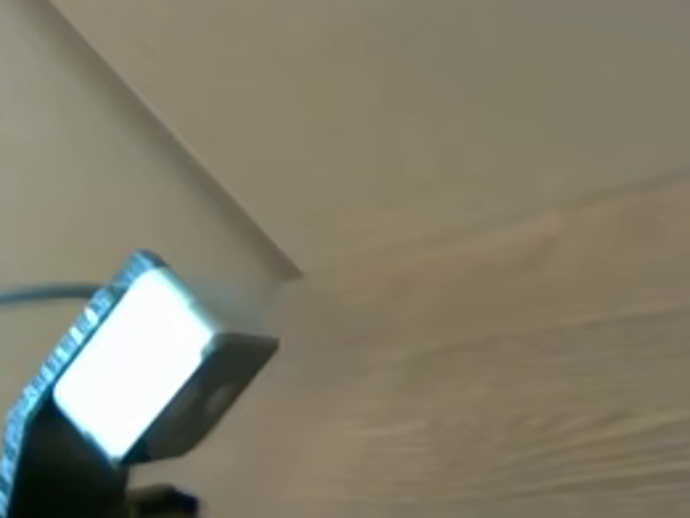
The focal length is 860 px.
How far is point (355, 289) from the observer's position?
101.0 centimetres

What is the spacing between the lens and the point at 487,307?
2.550 feet

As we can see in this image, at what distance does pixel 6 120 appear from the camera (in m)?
1.010

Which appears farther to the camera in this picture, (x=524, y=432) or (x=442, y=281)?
(x=442, y=281)

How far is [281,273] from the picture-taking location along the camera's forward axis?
1.190 meters

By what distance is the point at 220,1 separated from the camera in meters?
0.874

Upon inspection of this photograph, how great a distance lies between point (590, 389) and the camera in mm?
601

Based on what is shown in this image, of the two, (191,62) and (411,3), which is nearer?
(411,3)

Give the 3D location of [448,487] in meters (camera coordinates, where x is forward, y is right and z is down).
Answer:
(0.629, 0.076, 0.169)

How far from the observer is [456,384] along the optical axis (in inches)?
28.38

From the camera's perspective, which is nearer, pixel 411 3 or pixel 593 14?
pixel 593 14

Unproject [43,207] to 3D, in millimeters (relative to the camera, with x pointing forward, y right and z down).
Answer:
(1022, -360, -61)

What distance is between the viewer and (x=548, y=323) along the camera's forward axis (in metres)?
0.695

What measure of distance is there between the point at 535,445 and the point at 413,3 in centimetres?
38.9

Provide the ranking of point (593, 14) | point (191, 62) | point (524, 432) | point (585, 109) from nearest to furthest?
1. point (524, 432)
2. point (593, 14)
3. point (585, 109)
4. point (191, 62)

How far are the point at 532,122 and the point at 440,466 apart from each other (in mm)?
319

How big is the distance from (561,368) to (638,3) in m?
0.276

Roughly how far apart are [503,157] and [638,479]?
382mm

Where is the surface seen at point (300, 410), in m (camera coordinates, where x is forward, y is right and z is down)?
(0.883, -0.047, 0.158)

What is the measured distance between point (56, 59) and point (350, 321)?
0.490 m

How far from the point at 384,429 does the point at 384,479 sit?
6.4 centimetres

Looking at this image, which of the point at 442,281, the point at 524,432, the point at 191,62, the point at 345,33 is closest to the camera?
the point at 524,432

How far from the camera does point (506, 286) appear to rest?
0.783 metres
